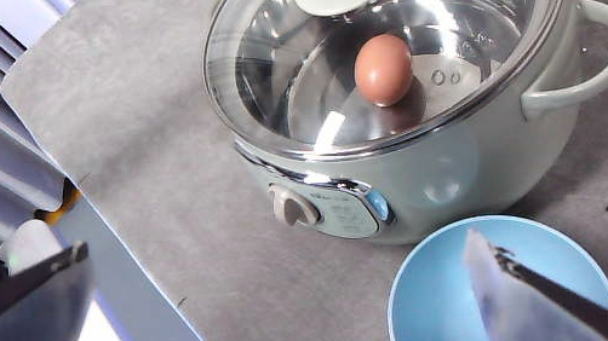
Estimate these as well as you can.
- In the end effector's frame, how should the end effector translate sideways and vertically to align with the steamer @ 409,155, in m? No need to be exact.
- Right: 0.07 m, down: 0.04 m
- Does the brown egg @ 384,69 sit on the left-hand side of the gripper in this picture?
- No
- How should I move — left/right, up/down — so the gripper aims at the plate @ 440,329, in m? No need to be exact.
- Right: 0.10 m, down: 0.16 m
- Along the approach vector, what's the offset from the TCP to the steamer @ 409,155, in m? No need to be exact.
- 0.16 m
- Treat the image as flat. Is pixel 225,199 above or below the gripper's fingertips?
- Above
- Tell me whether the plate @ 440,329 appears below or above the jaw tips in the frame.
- Below
